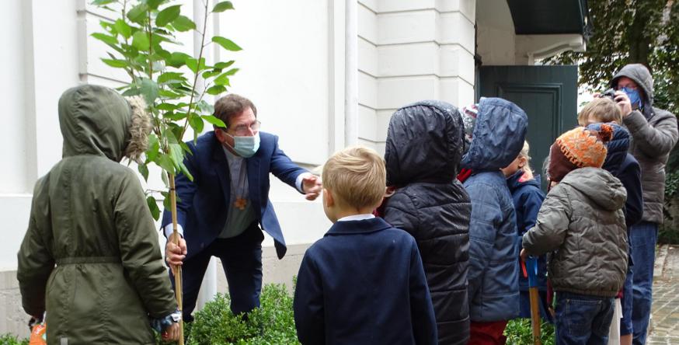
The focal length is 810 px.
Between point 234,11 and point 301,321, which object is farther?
point 234,11

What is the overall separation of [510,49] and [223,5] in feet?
38.6

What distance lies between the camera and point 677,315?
8.95 metres

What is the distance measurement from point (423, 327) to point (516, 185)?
2.64 meters

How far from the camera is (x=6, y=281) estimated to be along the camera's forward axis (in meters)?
4.78

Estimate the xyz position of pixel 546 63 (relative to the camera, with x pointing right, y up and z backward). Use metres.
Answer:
(5.59, 2.95, -21.77)

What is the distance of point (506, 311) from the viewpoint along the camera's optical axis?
4098mm

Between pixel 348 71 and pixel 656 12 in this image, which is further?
pixel 656 12

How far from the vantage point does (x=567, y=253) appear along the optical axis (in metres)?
4.45

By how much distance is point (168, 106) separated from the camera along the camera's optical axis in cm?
348

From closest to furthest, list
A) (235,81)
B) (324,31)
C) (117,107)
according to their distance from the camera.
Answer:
(117,107)
(235,81)
(324,31)

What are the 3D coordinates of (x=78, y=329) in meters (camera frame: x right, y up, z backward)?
(-1.03, -0.62, -3.19)

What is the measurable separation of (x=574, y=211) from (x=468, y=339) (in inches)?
46.8

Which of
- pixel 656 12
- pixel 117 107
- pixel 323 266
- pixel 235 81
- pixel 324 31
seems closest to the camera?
pixel 323 266

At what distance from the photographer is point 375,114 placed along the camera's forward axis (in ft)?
34.7

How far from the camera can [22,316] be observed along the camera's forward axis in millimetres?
4906

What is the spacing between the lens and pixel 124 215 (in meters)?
3.22

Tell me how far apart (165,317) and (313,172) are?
1242 mm

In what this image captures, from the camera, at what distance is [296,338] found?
17.1 feet

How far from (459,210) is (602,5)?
18.2 metres

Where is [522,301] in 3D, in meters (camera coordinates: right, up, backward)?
(1.35, -0.95, -5.96)

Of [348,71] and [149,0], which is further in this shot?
[348,71]

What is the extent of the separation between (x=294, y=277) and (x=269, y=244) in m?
0.42
